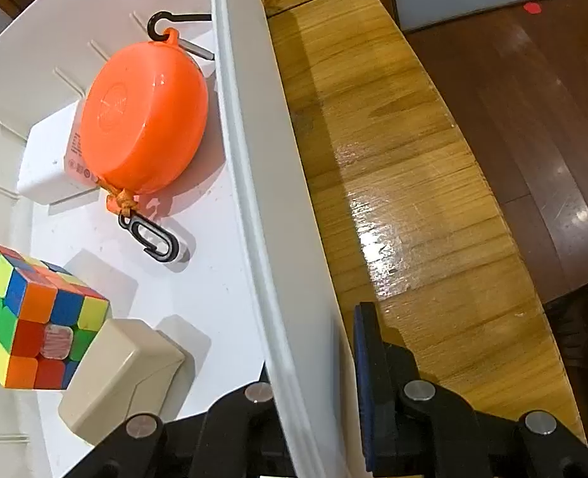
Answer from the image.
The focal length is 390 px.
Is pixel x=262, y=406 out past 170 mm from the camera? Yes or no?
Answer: No
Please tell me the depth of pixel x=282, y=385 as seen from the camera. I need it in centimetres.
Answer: 6.4 cm
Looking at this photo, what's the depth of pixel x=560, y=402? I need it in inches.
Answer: 4.3 in
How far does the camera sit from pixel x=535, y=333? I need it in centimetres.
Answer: 11.9 cm
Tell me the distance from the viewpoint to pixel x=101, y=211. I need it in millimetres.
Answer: 206 mm
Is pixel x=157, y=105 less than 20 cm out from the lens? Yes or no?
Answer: Yes
